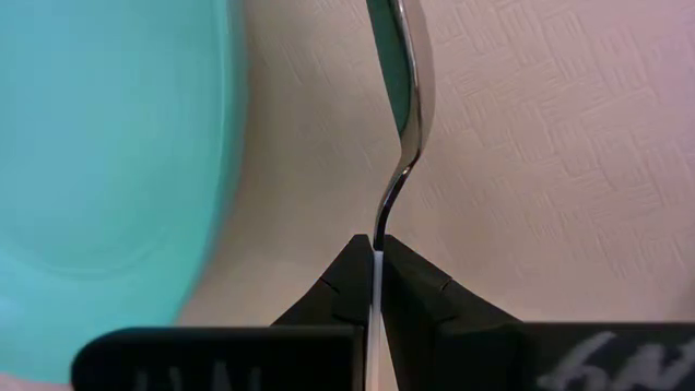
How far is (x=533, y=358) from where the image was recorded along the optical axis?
0.04 m

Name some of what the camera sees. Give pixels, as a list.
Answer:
- spoon (402, 108)

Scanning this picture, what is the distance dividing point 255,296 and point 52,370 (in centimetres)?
10.1

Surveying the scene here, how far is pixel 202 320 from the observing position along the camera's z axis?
15.5 cm

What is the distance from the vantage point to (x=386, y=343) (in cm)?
12.6

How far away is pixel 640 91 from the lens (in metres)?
0.09

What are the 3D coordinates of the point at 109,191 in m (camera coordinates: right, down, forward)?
(-0.101, -0.002, 0.150)

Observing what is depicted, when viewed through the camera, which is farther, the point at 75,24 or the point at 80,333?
the point at 80,333

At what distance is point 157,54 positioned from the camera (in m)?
0.12

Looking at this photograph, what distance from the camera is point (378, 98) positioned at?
0.11m

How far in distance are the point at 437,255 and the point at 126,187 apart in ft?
0.41

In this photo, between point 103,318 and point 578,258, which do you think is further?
point 103,318

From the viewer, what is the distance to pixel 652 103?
0.280 ft

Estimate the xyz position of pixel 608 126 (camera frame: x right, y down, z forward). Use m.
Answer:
(0.066, -0.018, 0.090)

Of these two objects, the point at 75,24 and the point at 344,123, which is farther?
the point at 75,24

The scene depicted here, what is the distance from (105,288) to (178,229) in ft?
0.19

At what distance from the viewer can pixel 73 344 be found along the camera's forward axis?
0.16 meters
